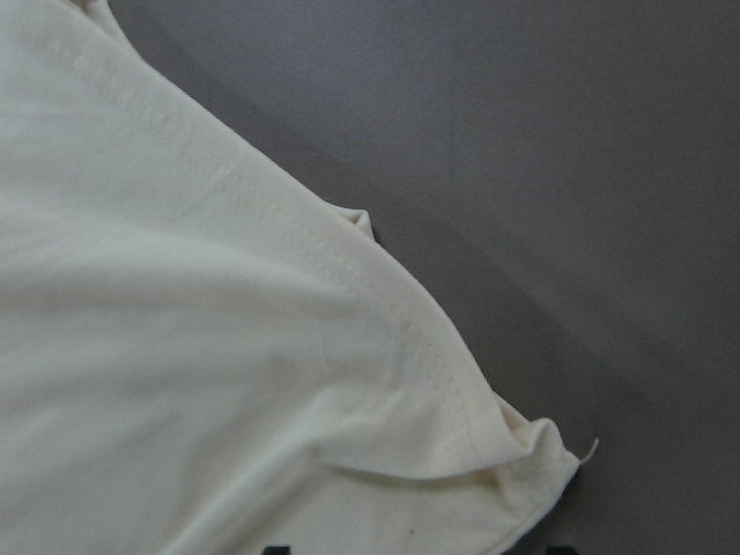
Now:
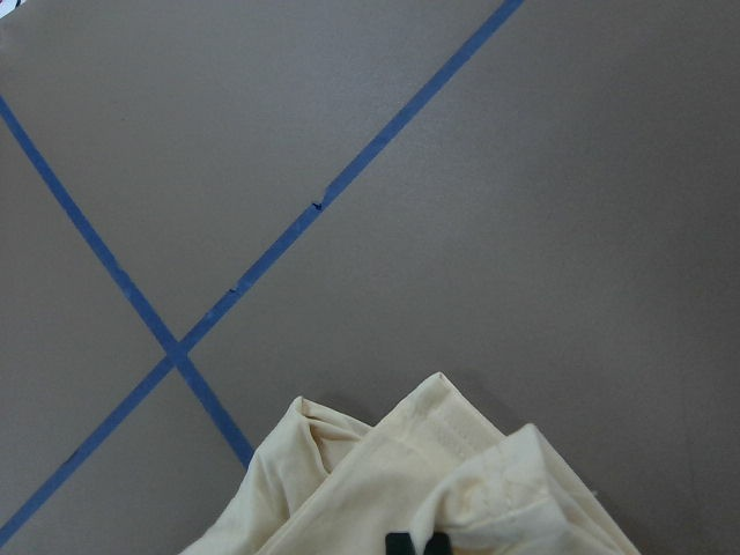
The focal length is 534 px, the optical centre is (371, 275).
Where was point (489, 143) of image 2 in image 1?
out of view
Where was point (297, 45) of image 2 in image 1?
out of view
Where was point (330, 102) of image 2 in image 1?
out of view
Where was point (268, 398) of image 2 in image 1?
out of view
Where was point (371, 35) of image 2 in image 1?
out of view
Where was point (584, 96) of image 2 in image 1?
out of view
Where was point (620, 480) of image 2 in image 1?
[372, 183]
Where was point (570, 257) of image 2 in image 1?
out of view
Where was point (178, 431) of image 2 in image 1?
out of view
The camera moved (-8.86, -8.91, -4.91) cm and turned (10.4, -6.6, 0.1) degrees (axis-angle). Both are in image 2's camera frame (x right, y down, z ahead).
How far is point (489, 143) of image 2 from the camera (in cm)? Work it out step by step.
Same point in image 1: out of view, so can't triangulate
Depth by eye ≈ 30.6 cm
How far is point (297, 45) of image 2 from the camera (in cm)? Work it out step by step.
Same point in image 1: out of view, so can't triangulate
Depth by eye ≈ 37.7 cm
